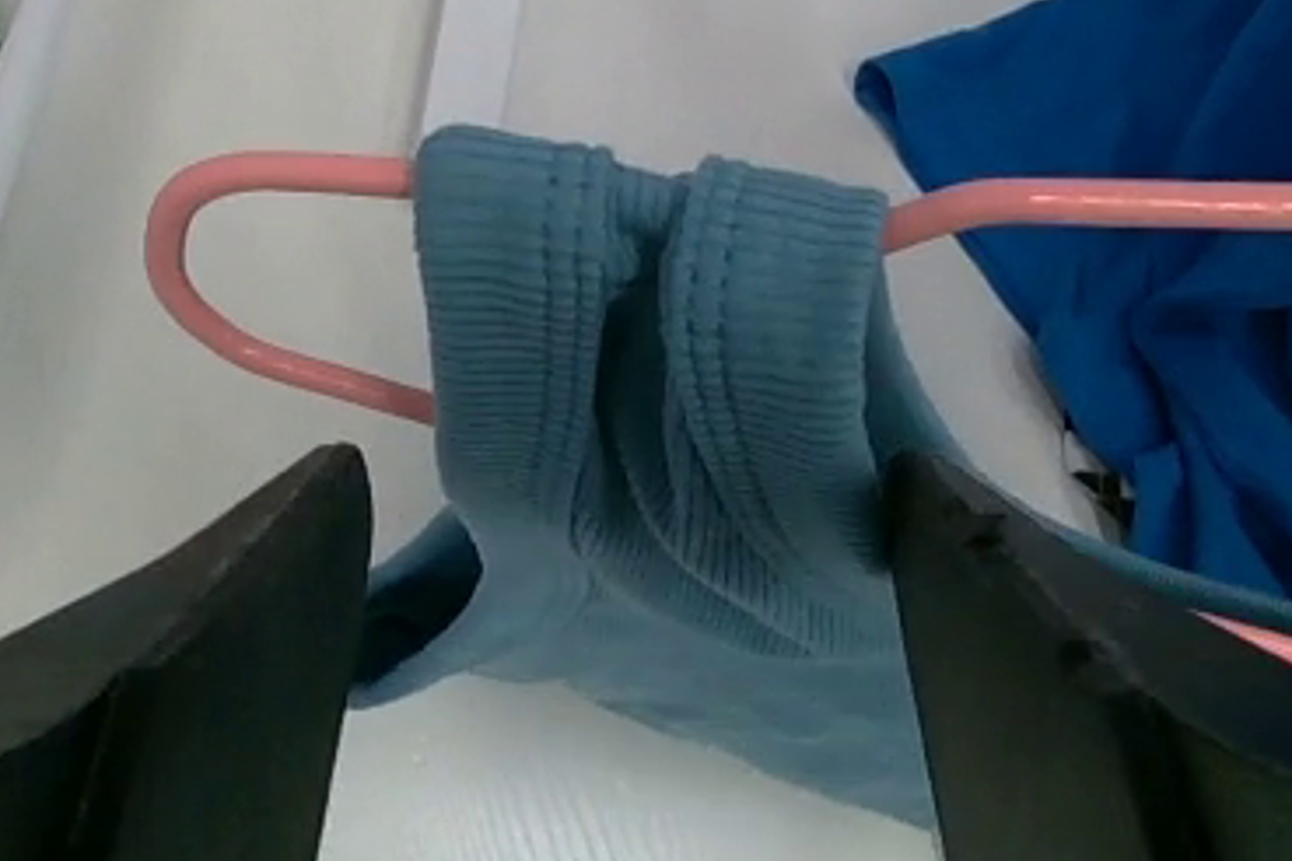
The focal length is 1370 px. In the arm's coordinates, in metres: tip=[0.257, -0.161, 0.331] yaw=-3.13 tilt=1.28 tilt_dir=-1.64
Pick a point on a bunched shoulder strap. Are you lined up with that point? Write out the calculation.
Bunched shoulder strap: at (653, 414)
Going straight down, the gripper lands at: (616, 517)
Error right in the picture ≈ 0.001 m
Error up in the picture ≈ 0.008 m
Picture right, in the arm's axes = (cos(yaw), sin(yaw)) = (cos(-3.13), sin(-3.13)) = (-1.000, -0.012)
Picture up, in the arm's axes = (-sin(yaw), cos(yaw)) = (0.012, -1.000)
Move = error right × picture right + error up × picture up = 0.001 × (-1.000, -0.012) + 0.008 × (0.012, -1.000) = (-0.001, -0.008) m
New position = tip + move = (0.257, -0.161) + (-0.001, -0.008) = (0.256, -0.169) m
Length of the move = √((-0.001)² + (-0.008)²) = 0.008 m
Lined up (within 0.02 m)? 0.008 < 0.02, so yes
